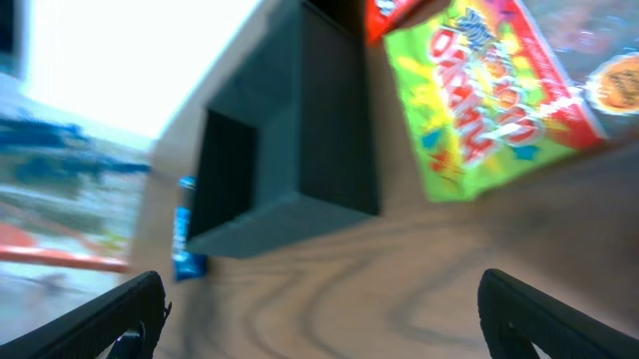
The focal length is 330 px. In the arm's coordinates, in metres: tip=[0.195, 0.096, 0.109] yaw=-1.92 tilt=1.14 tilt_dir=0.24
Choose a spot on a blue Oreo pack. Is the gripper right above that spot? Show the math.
Blue Oreo pack: at (190, 263)
Going straight down, the gripper lands at: (502, 309)
Error right in the image ≈ -0.385 m
Error up in the image ≈ 0.070 m
Image right, in the arm's axes = (cos(yaw), sin(yaw)) = (cos(-1.92), sin(-1.92)) = (-0.342, -0.940)
Image up, in the arm's axes = (-sin(yaw), cos(yaw)) = (0.940, -0.342)
Move = error right × image right + error up × image up = -0.385 × (-0.342, -0.940) + 0.070 × (0.940, -0.342) = (0.197, 0.338) m
New position = tip + move = (0.195, 0.096) + (0.197, 0.338) = (0.392, 0.434) m
Length of the move = √(0.197² + 0.338²) = 0.391 m
Lined up (within 0.02 m)? 0.391 ≥ 0.02, so no
